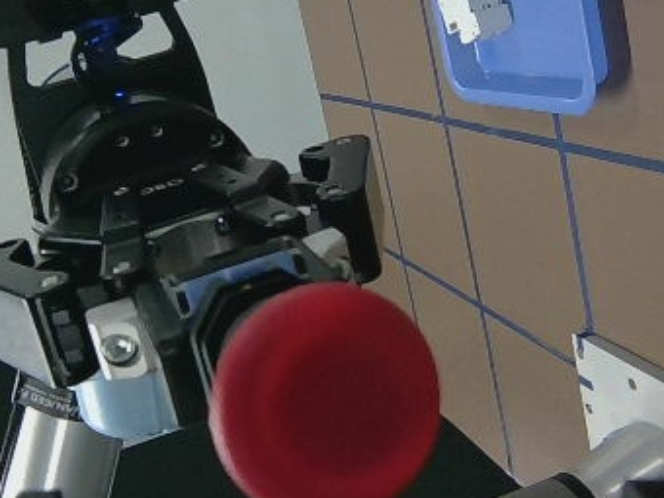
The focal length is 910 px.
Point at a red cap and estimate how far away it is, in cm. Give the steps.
Pixel: (329, 405)
Endpoints: (240, 488), (410, 318)
Apparent size = √((410 - 240)² + (488 - 318)²) = 240 px
Physical size ≈ 3.8 cm
Distance from the camera = focal length · physical size / apparent size = 910 · 3.8 / 240 = 14.4 cm
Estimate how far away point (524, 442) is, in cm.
110.4
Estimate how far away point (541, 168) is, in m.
0.885
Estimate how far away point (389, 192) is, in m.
1.312
